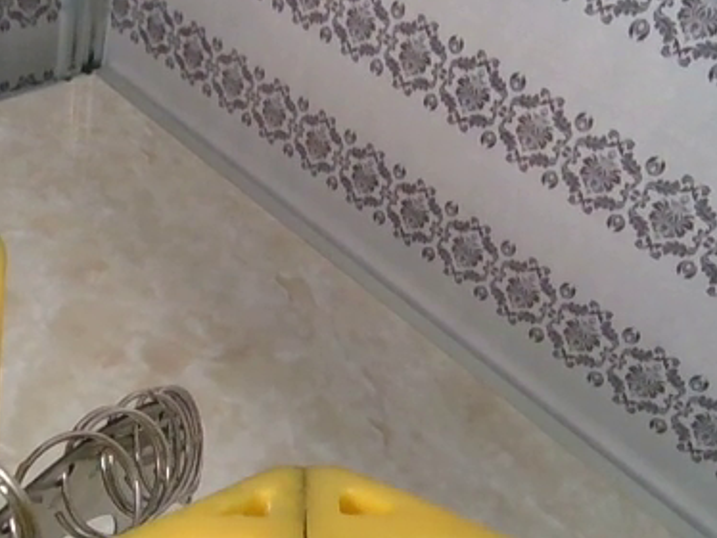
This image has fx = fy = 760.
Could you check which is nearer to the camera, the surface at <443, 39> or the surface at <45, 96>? surface at <443, 39>
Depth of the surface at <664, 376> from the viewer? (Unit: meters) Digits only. 0.626
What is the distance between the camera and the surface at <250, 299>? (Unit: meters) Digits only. 0.662
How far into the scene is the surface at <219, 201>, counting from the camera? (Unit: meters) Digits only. 0.741
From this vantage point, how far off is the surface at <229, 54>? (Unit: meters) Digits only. 0.757
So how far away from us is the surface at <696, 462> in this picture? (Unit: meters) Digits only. 0.638
